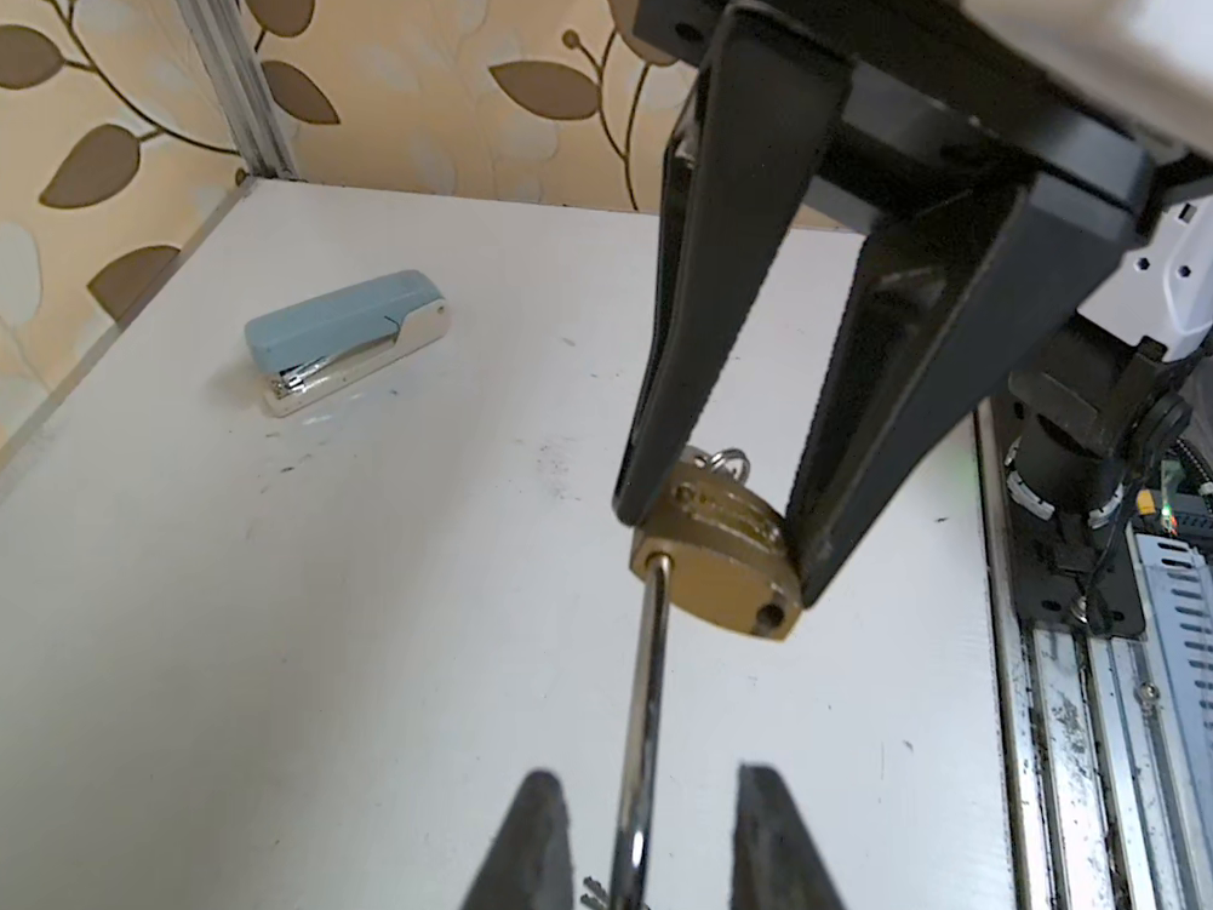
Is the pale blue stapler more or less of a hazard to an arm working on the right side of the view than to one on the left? Less.
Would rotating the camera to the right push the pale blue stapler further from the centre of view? Yes.
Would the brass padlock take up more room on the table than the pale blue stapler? No.
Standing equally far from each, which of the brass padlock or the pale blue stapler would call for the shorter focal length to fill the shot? The pale blue stapler.
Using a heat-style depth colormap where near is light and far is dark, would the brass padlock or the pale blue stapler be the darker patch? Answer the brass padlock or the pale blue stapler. The pale blue stapler.
